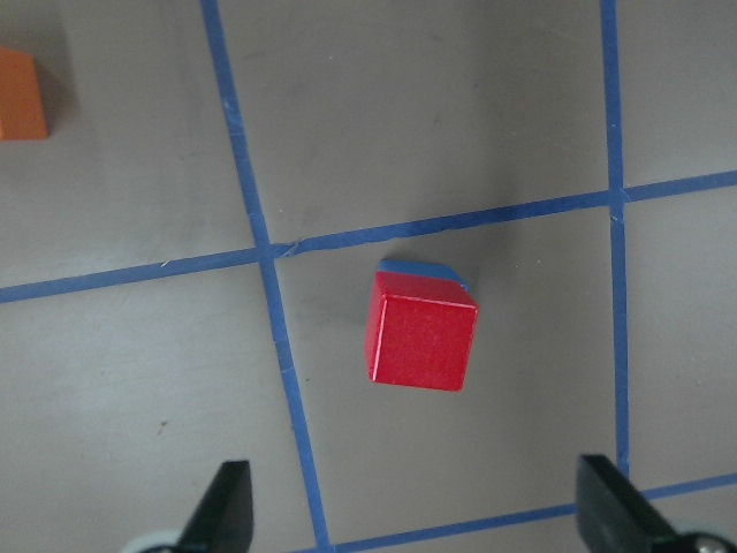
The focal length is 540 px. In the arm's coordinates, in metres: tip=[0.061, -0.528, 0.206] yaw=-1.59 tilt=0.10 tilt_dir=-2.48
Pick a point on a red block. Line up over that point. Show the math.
Red block: pixel (420, 327)
Going straight down, the gripper lands at: (380, 348)
Error right in the picture ≈ 0.020 m
Error up in the picture ≈ 0.010 m
Picture right, in the arm's axes = (cos(yaw), sin(yaw)) = (cos(-1.59), sin(-1.59)) = (-0.019, -1.000)
Picture up, in the arm's axes = (-sin(yaw), cos(yaw)) = (1.000, -0.019)
Move = error right · picture right + error up · picture up = 0.020 · (-0.019, -1.000) + 0.010 · (1.000, -0.019) = (0.010, -0.020) m
New position = tip + move = (0.061, -0.528) + (0.010, -0.020) = (0.071, -0.548) m
Length of the move = √(0.010² + (-0.020)²) = 0.022 m
Lined up before moving (within 0.02 m)? 0.022 ≥ 0.02, so no
